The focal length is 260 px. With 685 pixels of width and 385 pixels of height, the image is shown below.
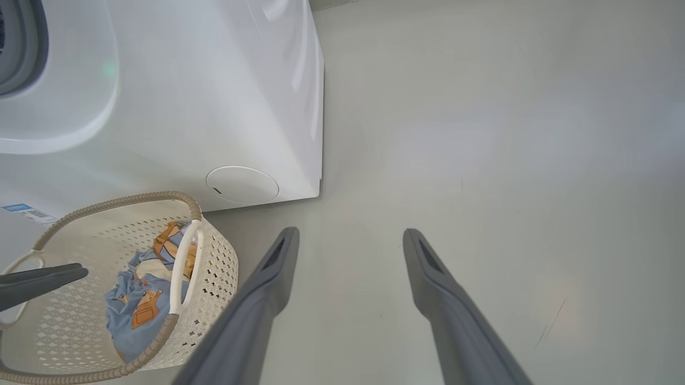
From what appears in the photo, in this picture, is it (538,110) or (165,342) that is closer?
(165,342)

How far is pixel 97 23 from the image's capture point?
0.208 metres

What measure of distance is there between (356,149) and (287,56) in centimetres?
20.9

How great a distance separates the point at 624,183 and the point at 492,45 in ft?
1.269

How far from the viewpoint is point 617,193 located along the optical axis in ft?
1.171

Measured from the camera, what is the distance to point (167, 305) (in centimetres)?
31.6

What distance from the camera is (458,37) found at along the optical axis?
611 millimetres

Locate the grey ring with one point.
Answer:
(21, 48)

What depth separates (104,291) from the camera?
415 mm

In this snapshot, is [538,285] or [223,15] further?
[538,285]

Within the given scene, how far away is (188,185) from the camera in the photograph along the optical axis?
398 mm

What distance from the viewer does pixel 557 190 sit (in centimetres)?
37.9

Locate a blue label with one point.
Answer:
(21,207)

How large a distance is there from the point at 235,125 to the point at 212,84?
5.6 centimetres

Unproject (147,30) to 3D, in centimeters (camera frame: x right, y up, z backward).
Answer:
(-16.0, 13.2, -20.5)

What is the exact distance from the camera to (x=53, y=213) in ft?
1.457

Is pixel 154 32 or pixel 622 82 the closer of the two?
pixel 154 32

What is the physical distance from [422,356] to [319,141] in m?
0.358

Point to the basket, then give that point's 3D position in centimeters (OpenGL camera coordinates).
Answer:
(214,267), at (-16.6, -9.9, -33.5)

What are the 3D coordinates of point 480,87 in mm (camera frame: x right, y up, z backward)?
(275, 207, -514)
